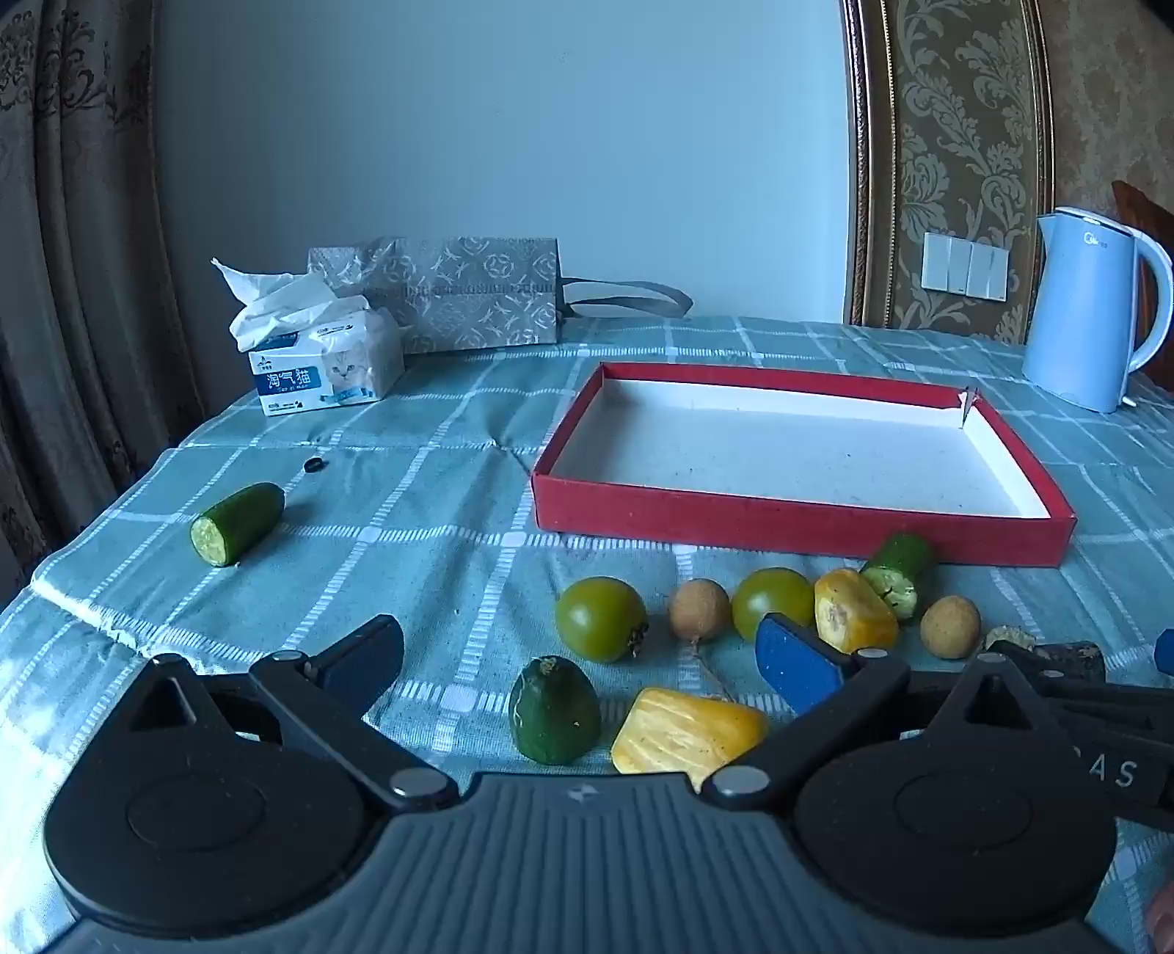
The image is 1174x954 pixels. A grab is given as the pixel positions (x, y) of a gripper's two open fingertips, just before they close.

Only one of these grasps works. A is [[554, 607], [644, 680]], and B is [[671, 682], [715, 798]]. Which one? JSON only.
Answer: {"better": "A", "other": "misses"}

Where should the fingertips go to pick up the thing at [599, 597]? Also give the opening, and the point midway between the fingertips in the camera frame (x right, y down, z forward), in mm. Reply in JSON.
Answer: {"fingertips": [[532, 604], [664, 691]], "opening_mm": 73, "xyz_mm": [5, 63, 214]}

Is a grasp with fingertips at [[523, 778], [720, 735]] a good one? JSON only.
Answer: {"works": false, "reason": "slips"}

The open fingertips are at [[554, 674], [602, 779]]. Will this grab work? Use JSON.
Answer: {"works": true}

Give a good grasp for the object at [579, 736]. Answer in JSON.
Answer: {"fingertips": [[473, 757], [631, 694]]}

